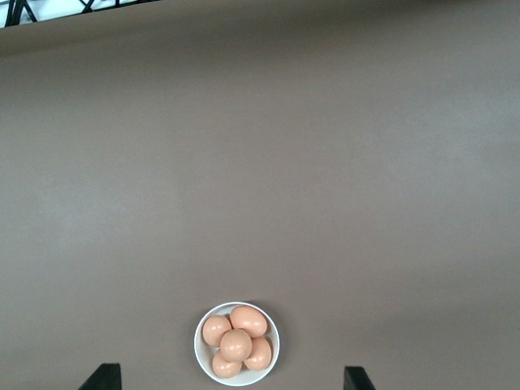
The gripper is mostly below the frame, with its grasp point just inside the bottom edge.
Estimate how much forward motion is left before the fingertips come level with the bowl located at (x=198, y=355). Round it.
Roughly 35cm.
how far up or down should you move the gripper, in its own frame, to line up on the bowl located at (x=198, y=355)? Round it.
15cm down.
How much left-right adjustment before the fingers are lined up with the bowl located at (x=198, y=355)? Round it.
7cm left.
